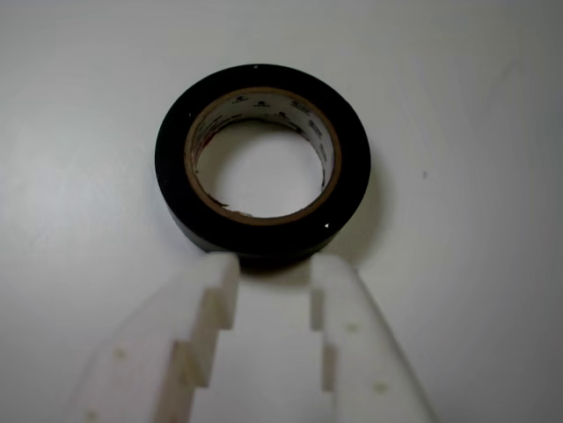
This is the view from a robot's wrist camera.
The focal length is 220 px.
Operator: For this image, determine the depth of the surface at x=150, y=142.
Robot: Approx. 23.2 cm.
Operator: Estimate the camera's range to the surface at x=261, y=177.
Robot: Approx. 23.2 cm.
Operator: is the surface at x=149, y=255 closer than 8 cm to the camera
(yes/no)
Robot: No.
